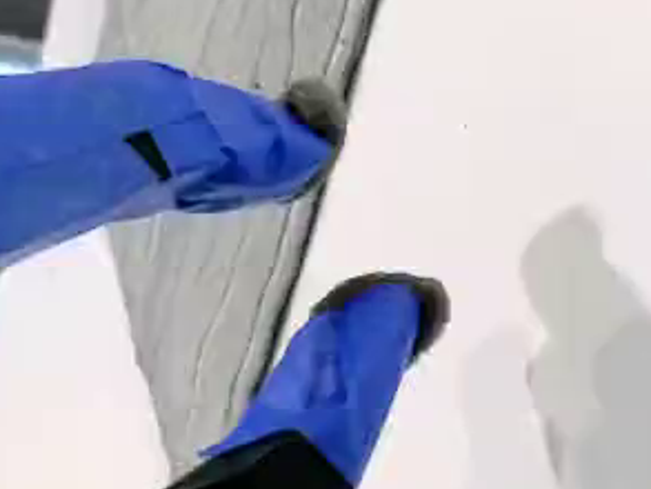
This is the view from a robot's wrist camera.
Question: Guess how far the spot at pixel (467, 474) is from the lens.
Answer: 167 mm

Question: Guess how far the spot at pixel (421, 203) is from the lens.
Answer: 192 mm

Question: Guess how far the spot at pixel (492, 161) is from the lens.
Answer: 170 mm

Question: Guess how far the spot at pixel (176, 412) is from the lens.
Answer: 321 mm

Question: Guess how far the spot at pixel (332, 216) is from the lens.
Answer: 232 mm

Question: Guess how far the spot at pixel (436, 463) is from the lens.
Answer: 176 mm

